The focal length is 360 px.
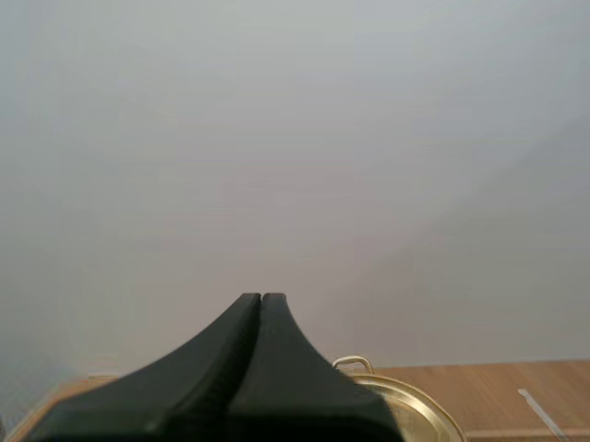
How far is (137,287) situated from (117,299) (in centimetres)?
3.7

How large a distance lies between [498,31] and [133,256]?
0.542 m

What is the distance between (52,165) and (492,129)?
0.561 meters

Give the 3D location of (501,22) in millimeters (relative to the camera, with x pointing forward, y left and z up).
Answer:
(413, -232, 231)

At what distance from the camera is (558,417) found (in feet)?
1.436

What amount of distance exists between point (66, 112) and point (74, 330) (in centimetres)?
31.0

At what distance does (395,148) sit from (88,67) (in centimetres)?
38.3

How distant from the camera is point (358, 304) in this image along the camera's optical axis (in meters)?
0.513

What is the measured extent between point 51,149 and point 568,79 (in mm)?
647

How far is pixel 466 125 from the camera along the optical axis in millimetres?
447

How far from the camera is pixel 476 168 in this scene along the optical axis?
46.2 cm

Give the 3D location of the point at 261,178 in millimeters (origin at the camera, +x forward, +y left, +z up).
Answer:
(462, 52, 54)

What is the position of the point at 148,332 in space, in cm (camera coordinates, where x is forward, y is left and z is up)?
(52.4, 22.4, -16.6)

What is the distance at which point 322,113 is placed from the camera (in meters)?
0.440

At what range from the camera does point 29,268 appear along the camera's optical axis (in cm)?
49.5

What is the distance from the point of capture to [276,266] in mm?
497

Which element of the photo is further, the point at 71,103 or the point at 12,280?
the point at 12,280

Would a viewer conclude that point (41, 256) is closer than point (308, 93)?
No

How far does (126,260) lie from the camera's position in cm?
49.3

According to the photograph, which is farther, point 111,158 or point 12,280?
point 12,280

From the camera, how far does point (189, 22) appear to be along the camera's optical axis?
40.6 centimetres
